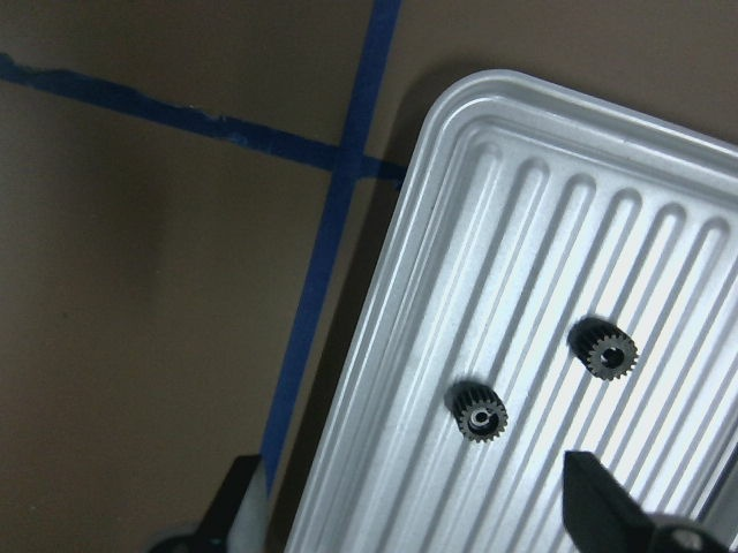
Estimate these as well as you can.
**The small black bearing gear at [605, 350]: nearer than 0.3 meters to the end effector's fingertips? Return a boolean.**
True

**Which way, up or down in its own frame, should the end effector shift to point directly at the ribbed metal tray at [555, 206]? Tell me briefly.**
Go up.

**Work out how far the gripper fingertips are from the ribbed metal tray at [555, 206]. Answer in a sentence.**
Measured from the fingertips, the ribbed metal tray is 0.121 meters away.

